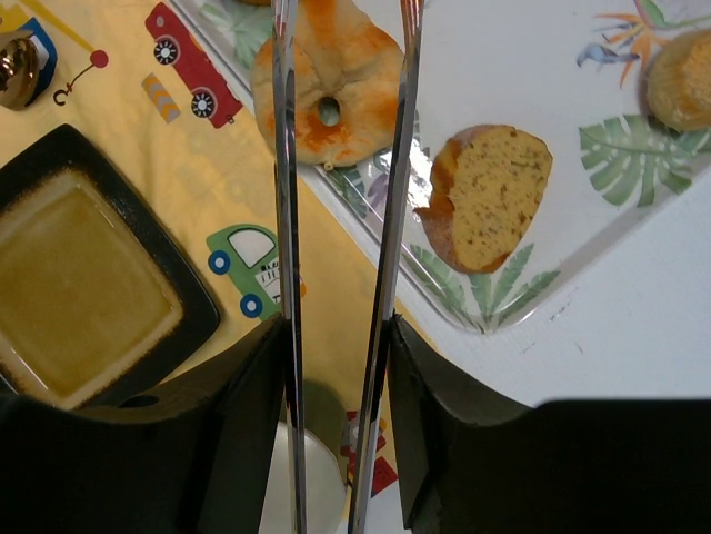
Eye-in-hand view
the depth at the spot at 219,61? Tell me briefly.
33.4 cm from the camera.

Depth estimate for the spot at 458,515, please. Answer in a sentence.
The depth is 6.1 cm.

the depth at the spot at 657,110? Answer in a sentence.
The depth is 30.3 cm.

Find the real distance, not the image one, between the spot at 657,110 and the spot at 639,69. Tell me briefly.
Looks like 3.7 cm.

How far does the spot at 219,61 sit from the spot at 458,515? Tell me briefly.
Looks like 35.8 cm.

